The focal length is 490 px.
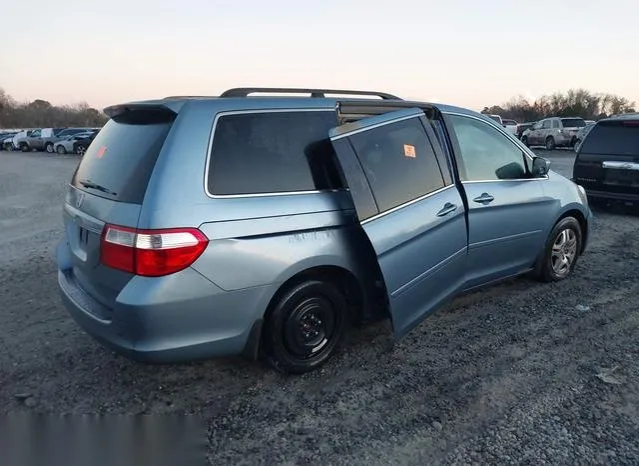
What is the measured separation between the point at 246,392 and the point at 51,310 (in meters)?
2.39

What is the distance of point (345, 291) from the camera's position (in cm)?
356

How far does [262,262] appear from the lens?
2910 millimetres

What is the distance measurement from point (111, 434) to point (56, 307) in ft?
7.25

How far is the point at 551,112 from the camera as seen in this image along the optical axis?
6134 centimetres

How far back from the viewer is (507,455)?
2.57 meters

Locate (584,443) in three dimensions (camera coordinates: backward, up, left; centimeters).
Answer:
(-266, -115, -145)

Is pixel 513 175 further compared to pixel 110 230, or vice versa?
pixel 513 175

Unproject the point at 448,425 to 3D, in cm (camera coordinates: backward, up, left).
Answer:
(-283, -111, -75)

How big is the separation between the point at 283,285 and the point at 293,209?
49cm

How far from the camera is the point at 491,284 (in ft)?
14.9

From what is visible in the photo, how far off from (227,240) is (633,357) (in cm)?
307

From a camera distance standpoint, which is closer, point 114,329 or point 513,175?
point 114,329

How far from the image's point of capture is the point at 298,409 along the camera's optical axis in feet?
9.90

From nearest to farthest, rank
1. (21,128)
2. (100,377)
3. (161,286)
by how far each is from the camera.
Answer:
(161,286), (100,377), (21,128)

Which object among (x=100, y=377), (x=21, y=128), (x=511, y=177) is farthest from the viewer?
(x=21, y=128)

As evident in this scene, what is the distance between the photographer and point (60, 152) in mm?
37125

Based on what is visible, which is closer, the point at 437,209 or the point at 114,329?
the point at 114,329

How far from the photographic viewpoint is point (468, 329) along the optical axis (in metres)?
4.09

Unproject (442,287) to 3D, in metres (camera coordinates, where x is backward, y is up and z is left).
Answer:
(-3.86, -0.43, -0.97)

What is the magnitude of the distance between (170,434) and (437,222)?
2318 mm

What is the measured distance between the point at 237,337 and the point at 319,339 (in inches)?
27.4

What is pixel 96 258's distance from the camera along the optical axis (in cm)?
295
